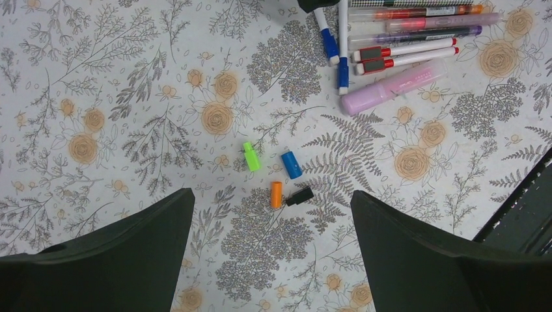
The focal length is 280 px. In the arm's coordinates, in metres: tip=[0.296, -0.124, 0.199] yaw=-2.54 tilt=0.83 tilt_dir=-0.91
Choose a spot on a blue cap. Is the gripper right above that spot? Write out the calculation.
Blue cap: pixel (288, 158)
Going straight down, the gripper lands at: (286, 168)
Gap right in the image ≈ 0.003 m
Gap up in the image ≈ 0.011 m
Image right, in the arm's axes = (cos(yaw), sin(yaw)) = (cos(-2.54), sin(-2.54)) = (-0.824, -0.566)
Image up, in the arm's axes = (-sin(yaw), cos(yaw)) = (0.566, -0.824)
Move = gap right × image right + gap up × image up = 0.003 × (-0.824, -0.566) + 0.011 × (0.566, -0.824) = (0.004, -0.011) m
Goal = tip + move = (0.296, -0.124) + (0.004, -0.011) = (0.300, -0.135) m
Length of the move = √(0.004² + (-0.011)²) = 0.012 m
Lined up (within 0.02 m)? 0.012 < 0.02, so yes
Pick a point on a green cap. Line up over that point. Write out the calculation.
Green cap: pixel (252, 159)
Going straight down, the gripper lands at: (286, 168)
Gap right in the image ≈ -0.040 m
Gap up in the image ≈ 0.011 m
Image right, in the arm's axes = (cos(yaw), sin(yaw)) = (cos(-2.54), sin(-2.54)) = (-0.824, -0.566)
Image up, in the arm's axes = (-sin(yaw), cos(yaw)) = (0.566, -0.824)
Move = gap right × image right + gap up × image up = -0.040 × (-0.824, -0.566) + 0.011 × (0.566, -0.824) = (0.039, 0.014) m
Goal = tip + move = (0.296, -0.124) + (0.039, 0.014) = (0.335, -0.110) m
Length of the move = √(0.039² + 0.014²) = 0.041 m
Already lined up (within 0.02 m)? 0.041 ≥ 0.02, so no
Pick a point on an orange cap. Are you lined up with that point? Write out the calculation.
Orange cap: pixel (276, 184)
Going straight down, the gripper lands at: (286, 168)
Gap right in the image ≈ -0.011 m
Gap up in the image ≈ -0.020 m
Image right, in the arm's axes = (cos(yaw), sin(yaw)) = (cos(-2.54), sin(-2.54)) = (-0.824, -0.566)
Image up, in the arm's axes = (-sin(yaw), cos(yaw)) = (0.566, -0.824)
Move = gap right × image right + gap up × image up = -0.011 × (-0.824, -0.566) + (-0.020) × (0.566, -0.824) = (-0.002, 0.023) m
Goal = tip + move = (0.296, -0.124) + (-0.002, 0.023) = (0.294, -0.101) m
Length of the move = √((-0.002)² + 0.023²) = 0.023 m
Lined up (within 0.02 m)? 0.023 ≥ 0.02, so no
